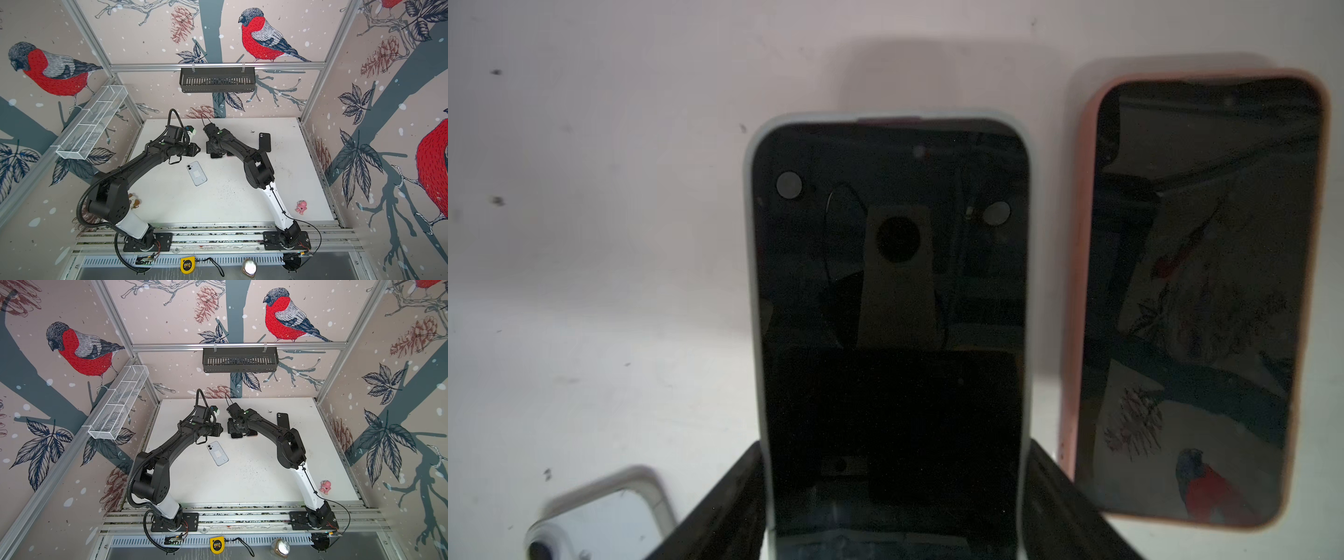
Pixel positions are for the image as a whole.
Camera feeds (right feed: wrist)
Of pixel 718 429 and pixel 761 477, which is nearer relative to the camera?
pixel 761 477

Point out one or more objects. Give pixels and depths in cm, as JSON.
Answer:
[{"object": "pink-rimmed phone", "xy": [1195, 300], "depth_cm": 11.0}]

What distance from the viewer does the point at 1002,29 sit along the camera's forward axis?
0.394 feet

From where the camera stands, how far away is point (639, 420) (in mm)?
146

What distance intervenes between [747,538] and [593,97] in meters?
0.177

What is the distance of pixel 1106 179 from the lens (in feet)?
0.363

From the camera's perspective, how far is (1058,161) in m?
0.121

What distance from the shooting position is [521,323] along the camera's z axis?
149 millimetres

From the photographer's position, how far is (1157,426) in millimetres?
115

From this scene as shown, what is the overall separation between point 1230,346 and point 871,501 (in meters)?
0.130

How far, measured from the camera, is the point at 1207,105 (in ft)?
0.346

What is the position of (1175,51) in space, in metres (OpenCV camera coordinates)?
(0.102, -0.076, 0.115)

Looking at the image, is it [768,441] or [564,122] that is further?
[564,122]

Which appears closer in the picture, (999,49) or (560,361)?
(999,49)

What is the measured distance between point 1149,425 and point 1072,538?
7.6 centimetres

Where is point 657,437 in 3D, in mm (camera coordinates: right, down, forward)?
(-110, 70, 146)

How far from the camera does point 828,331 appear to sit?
7.8cm

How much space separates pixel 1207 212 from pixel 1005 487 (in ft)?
0.360
